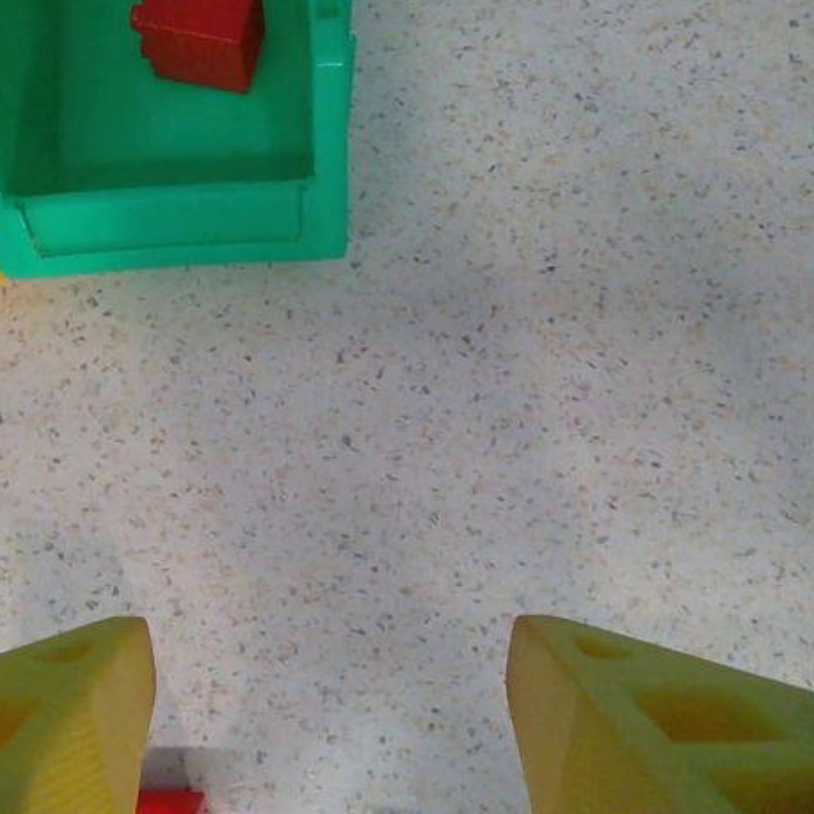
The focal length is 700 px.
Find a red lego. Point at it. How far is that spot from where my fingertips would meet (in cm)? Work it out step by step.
Where the fingertips would meet: pixel (329, 653), depth ≈ 9.3 cm
Red lego: pixel (201, 23), depth ≈ 24.6 cm
Ahead = object depth − fingertip depth = 24.6 − 9.3 = 15.3 cm
Right of the fingertips ≈ -4.3 cm
Down from the fingertips ≈ -16.7 cm
Total distance = √(ahead² + right² + down²) = √(15.3² + (-4.3)² + (-16.7)²) = 23.1 cm
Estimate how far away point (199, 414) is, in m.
0.262
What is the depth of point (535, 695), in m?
0.083
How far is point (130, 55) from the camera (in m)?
0.280
